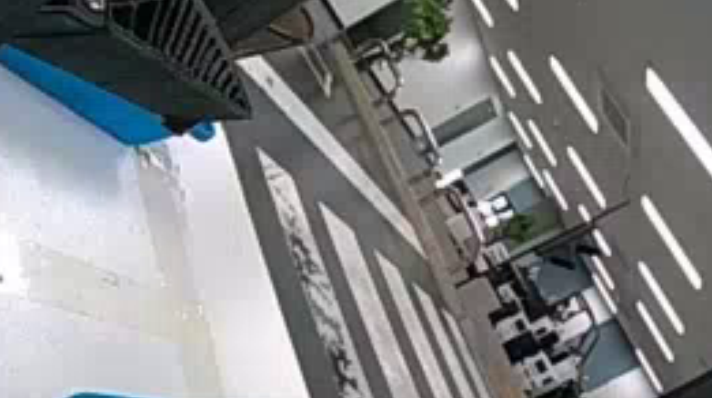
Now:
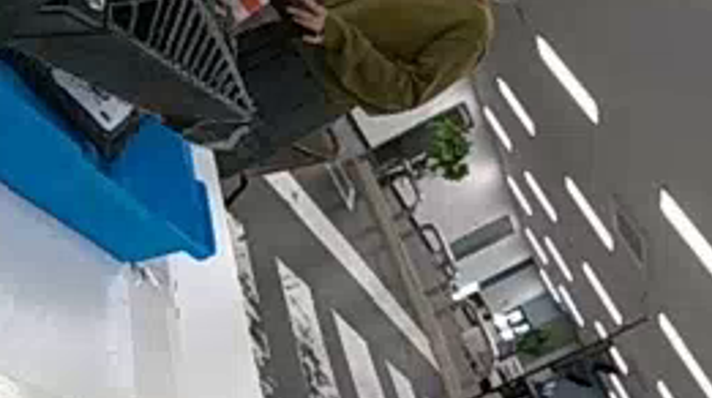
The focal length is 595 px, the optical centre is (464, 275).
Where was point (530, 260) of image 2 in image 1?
[513, 144]
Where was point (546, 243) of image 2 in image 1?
[530, 127]
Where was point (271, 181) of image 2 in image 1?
[244, 66]
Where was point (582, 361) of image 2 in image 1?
[565, 244]
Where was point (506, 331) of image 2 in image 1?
[490, 217]
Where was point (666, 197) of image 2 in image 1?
[652, 75]
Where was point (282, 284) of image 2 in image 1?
[265, 175]
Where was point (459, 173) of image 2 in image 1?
[439, 53]
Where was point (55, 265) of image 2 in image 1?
[68, 148]
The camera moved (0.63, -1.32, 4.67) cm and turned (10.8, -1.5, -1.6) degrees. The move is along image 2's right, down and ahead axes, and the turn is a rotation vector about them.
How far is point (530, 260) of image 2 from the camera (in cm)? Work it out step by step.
Match in image 1: (513, 144)
Lens distortion: small
Corrected for the turn = (513, 144) rotated by (-10.8, 1.5, 1.6) degrees = (529, 260)
Shift in x = 529 - 530 = -1 px, too small to triangulate
Depth by eye: about 864.2 cm
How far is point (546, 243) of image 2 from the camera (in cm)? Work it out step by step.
Match in image 1: (530, 127)
Lens distortion: small
Corrected for the turn = (530, 127) rotated by (-10.8, 1.5, 1.6) degrees = (546, 244)
Shift in y = 244 - 243 = 1 px, too small to triangulate
Depth by eye: about 850.8 cm
